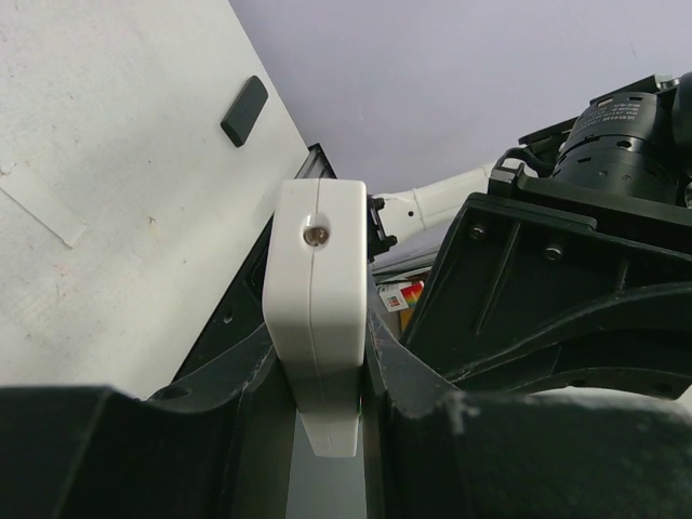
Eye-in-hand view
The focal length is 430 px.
Q: Is the point at (417, 94) further away from the camera than the point at (572, 344)?
A: Yep.
Q: What depth would a depth sensor at the camera report for the point at (149, 212) (mm)? Digits only.
A: 387
Q: How far off is the point at (225, 18) from whoever took this picture (mm)? Digits only.
A: 620
Q: Which one is closer up, the point at (323, 387) or the point at (221, 174)?
A: point at (323, 387)
Q: Distance of the point at (323, 387) relative to the point at (417, 94) (mm)? Digits only.
A: 705
